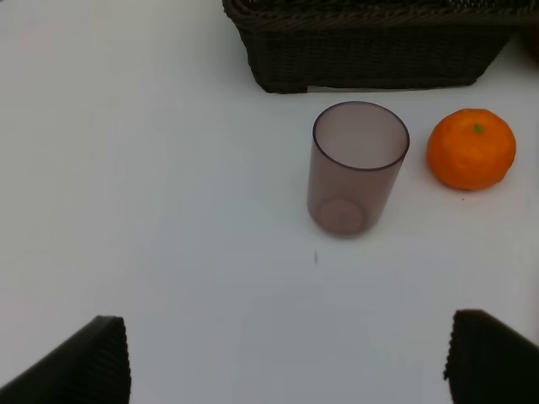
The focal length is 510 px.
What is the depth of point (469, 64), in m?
0.50
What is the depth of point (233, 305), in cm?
39.7
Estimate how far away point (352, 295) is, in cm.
40.1
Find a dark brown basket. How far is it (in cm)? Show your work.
Pixel: (370, 50)
Edge pixels: (245, 47), (503, 47)
Size in the image = 503 - 245 = 258 px
True size ≈ 24.0 cm
Depth = focal length · true size / size in the image = 510 · 24.0 / 258 = 47.4 cm
